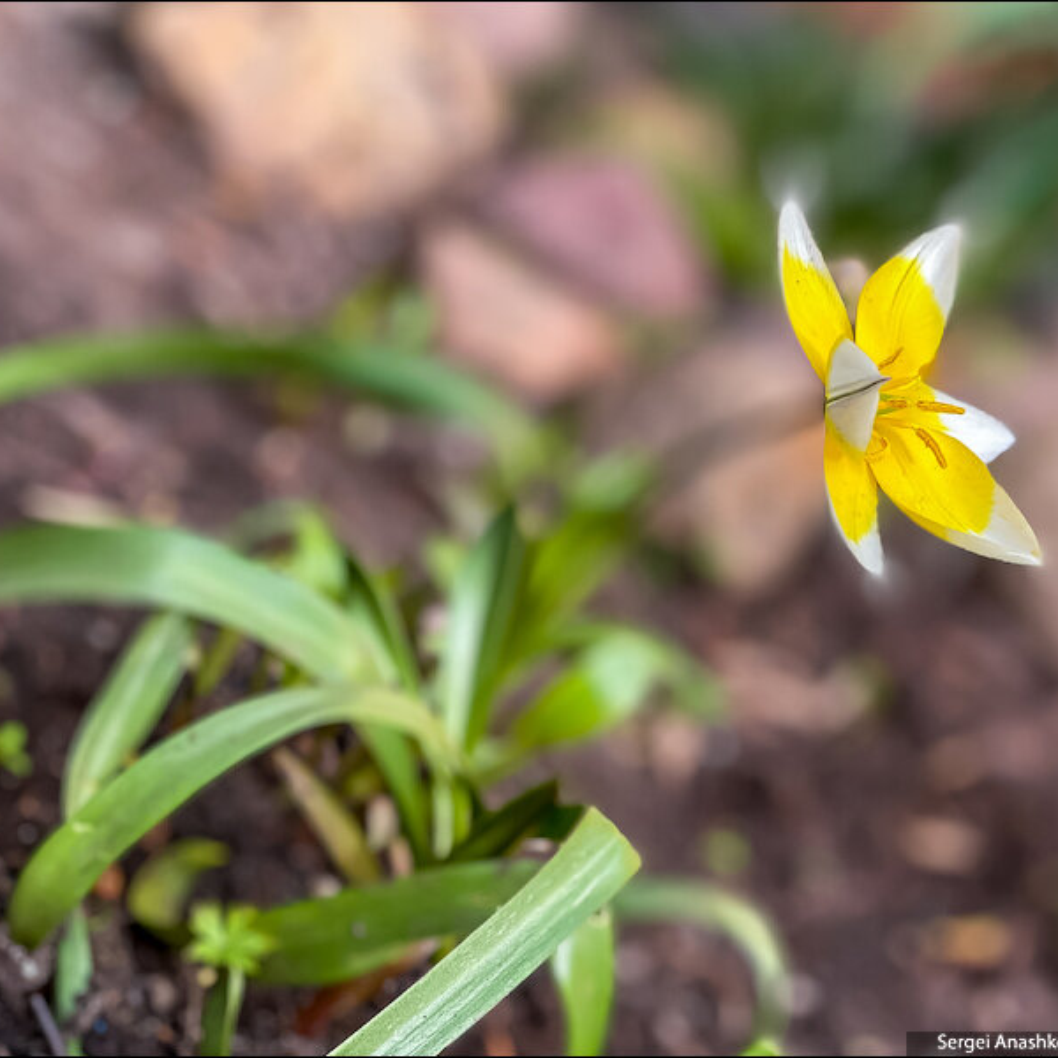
Is the gap between the camera and the yellow and white flower at pixel (896, 399) smaller than 30cm? Reply YES or NO.
YES
Is the distance from the camera to the spot at (963, 459) greater than the distance to the spot at (217, 579)? Reply YES or NO.
NO
What is the distance between the camera and the yellow petal at pixel (810, 291), in cm?
22.4
